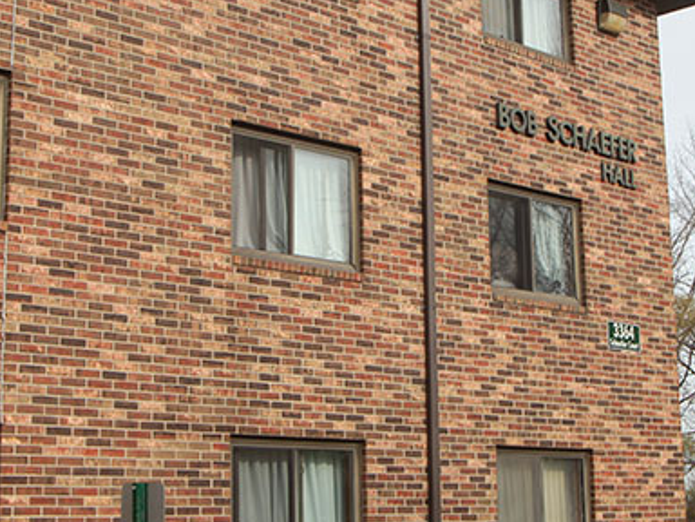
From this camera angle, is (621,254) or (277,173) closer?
(277,173)

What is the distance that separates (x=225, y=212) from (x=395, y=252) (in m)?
2.15

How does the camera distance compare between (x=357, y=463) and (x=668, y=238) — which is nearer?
(x=357, y=463)

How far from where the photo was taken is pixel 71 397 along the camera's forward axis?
10.9 metres

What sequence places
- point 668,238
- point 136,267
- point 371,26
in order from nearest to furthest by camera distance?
point 136,267 < point 371,26 < point 668,238

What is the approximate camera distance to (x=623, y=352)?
1590cm

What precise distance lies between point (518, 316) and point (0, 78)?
20.7 feet

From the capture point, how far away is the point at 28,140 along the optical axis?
11.1 metres

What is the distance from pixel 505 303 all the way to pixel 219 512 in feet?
14.5

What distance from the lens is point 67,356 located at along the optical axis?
36.0ft

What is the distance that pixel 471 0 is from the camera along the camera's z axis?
596 inches

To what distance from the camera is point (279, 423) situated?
40.4 ft

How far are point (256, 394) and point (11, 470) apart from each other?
97.5 inches

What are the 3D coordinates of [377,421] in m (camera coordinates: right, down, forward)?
(0.29, 1.56, 13.12)

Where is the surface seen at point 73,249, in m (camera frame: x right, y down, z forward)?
(-2.27, -0.10, 11.18)

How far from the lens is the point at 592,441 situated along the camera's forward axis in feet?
49.9

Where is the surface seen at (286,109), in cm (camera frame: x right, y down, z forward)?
(-59, -147, 1300)

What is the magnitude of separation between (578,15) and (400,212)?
4330 millimetres

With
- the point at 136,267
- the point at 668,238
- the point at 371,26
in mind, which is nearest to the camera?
the point at 136,267

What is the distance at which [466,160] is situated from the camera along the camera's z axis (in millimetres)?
14618

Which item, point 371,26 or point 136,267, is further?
point 371,26

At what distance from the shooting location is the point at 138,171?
38.4 feet

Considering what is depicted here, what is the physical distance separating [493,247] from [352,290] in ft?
7.88
